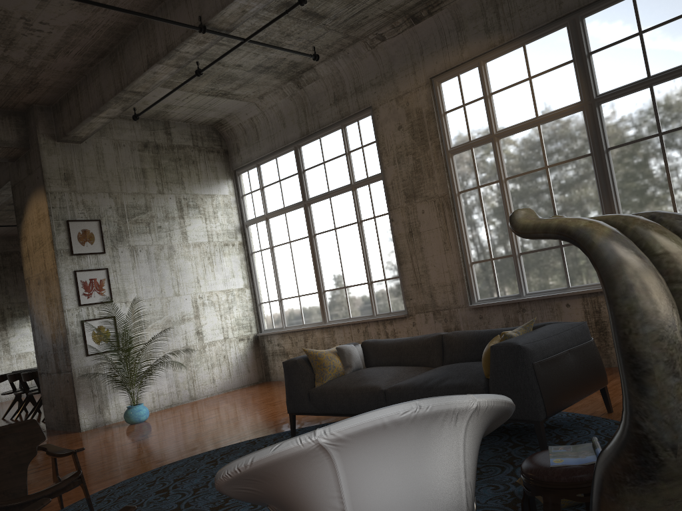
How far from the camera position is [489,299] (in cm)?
833

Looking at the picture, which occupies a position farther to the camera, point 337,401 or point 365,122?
point 365,122

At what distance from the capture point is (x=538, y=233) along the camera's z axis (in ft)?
4.34

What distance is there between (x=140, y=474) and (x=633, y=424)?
18.1 feet

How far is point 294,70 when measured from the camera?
9820 millimetres

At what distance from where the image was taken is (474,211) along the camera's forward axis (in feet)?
27.6

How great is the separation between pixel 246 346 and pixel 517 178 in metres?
6.30

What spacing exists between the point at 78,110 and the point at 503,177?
6.40 metres

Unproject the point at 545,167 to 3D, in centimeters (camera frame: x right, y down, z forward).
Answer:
(265, -139, 762)

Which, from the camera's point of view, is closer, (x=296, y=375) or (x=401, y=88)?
(x=296, y=375)

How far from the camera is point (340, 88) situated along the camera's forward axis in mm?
9863

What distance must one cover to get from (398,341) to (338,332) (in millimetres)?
4062

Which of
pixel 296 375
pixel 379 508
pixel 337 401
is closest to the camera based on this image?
pixel 379 508

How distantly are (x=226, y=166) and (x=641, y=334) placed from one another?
11503 millimetres

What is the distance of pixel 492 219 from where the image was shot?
8216 millimetres

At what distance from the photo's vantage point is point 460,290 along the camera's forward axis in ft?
28.2

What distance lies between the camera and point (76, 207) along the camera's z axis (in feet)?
31.9

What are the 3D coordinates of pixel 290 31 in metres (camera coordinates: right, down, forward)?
(-0.72, -3.48, 8.44)

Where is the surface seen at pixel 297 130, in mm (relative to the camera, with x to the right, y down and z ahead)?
(-788, -2610, 10657)

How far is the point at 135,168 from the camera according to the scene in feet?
34.7

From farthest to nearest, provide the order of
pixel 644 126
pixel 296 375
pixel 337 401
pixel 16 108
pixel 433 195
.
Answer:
pixel 16 108, pixel 433 195, pixel 644 126, pixel 296 375, pixel 337 401

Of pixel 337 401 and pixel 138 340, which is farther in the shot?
pixel 138 340

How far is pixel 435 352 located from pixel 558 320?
246cm
